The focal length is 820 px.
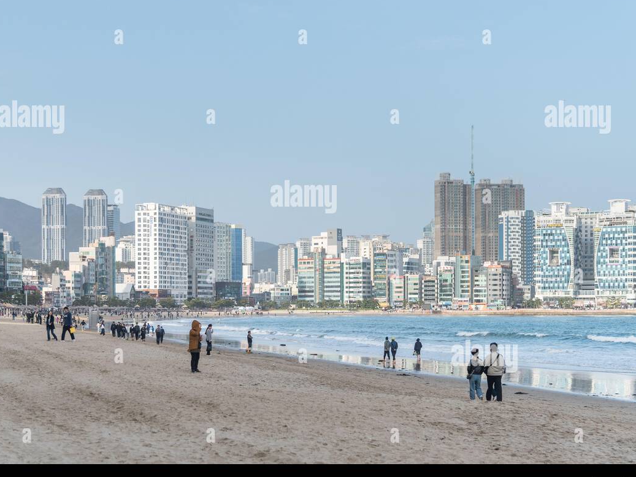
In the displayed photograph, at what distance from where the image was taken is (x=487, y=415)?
2015cm

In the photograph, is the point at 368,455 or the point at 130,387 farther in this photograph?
the point at 130,387

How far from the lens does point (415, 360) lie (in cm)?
4801

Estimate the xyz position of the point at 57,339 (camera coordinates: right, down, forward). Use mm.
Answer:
(-17030, 6647, 53666)

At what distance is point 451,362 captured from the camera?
4732cm

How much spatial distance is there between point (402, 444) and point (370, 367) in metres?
26.6

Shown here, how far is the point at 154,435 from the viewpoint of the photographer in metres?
15.2

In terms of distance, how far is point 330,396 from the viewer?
24.0 meters

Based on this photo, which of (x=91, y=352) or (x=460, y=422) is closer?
(x=460, y=422)

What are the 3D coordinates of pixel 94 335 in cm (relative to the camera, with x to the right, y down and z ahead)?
(-1897, 819, 6951)

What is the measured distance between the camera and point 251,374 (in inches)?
1244

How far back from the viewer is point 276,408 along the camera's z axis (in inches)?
788

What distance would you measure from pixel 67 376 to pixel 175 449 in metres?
13.9

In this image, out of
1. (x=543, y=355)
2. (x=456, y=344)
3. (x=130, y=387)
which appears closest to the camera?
(x=130, y=387)

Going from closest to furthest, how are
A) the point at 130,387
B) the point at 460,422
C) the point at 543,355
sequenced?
the point at 460,422 → the point at 130,387 → the point at 543,355

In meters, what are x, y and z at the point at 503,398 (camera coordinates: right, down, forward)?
(5.84, 5.03, 26.11)

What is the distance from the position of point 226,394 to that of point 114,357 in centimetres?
1713

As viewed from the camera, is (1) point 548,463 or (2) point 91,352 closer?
(1) point 548,463

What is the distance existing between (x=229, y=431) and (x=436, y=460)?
4.29 meters

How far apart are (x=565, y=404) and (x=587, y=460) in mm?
11247

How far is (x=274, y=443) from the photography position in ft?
48.6

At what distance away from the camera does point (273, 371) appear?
3428 cm
